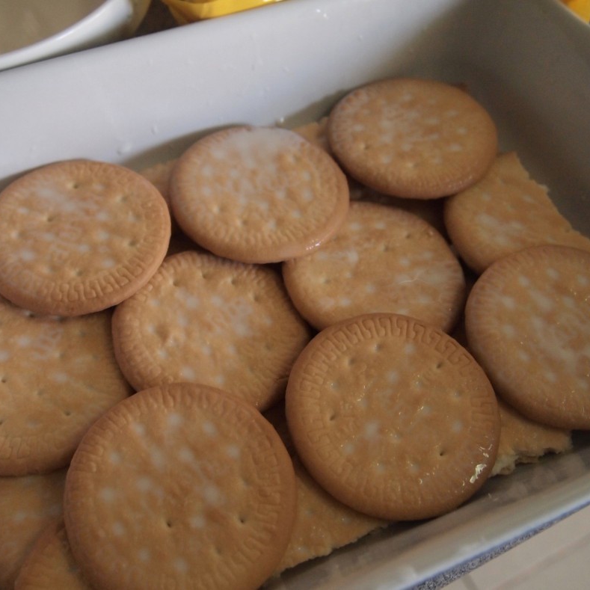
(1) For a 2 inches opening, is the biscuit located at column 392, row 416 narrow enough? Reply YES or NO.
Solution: NO
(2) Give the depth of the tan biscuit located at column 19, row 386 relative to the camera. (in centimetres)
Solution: Approximately 27.6 centimetres.
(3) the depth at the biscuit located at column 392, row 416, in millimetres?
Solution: It's 263 millimetres away.
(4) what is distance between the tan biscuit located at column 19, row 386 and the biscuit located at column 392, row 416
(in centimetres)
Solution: I'd say 11.4 centimetres.
